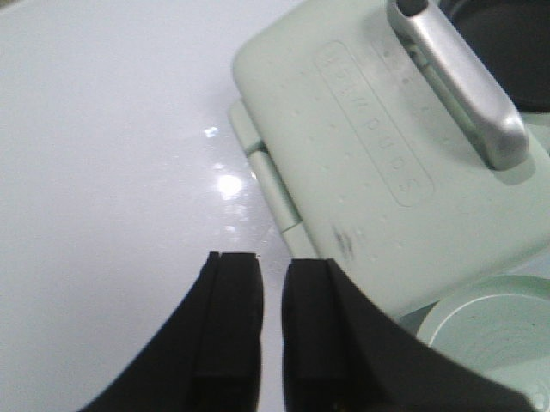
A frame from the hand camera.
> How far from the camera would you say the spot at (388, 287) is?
0.283 m
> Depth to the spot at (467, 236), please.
0.271 m
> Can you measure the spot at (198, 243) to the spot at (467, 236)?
0.256 m
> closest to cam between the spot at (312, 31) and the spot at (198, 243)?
the spot at (312, 31)
